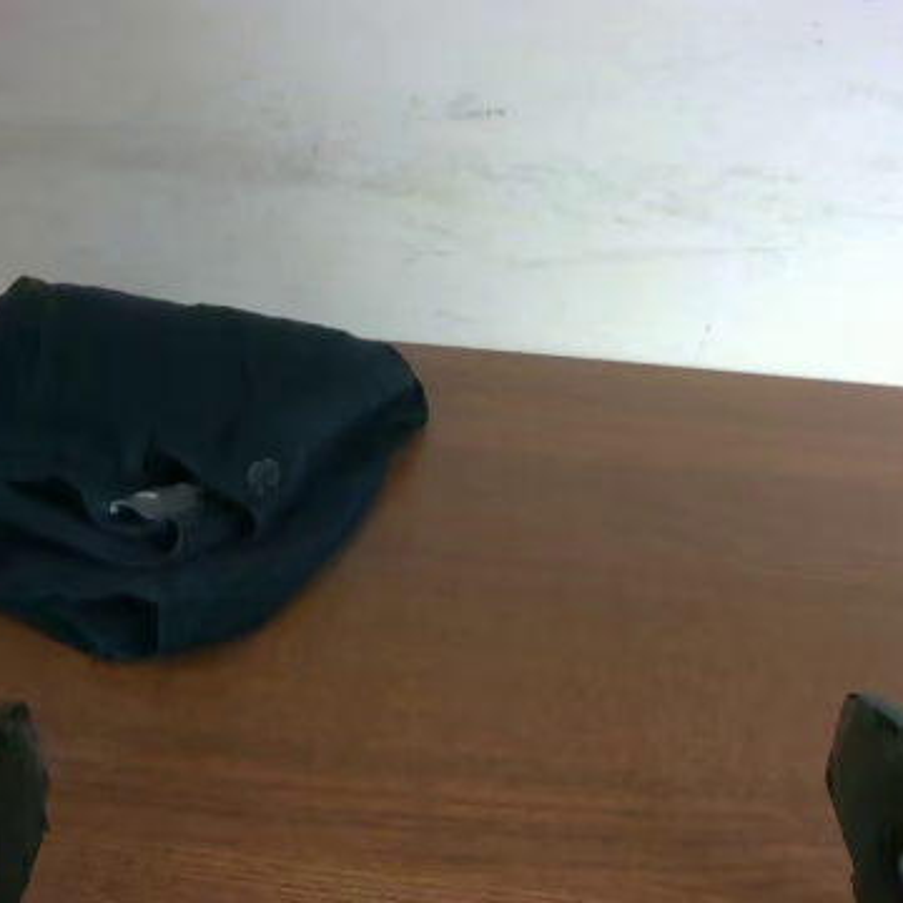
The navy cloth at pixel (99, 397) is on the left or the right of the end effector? left
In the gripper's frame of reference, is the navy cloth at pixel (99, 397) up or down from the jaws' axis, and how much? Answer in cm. down 9.6 centimeters
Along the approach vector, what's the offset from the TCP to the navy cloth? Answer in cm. 34.3 centimeters
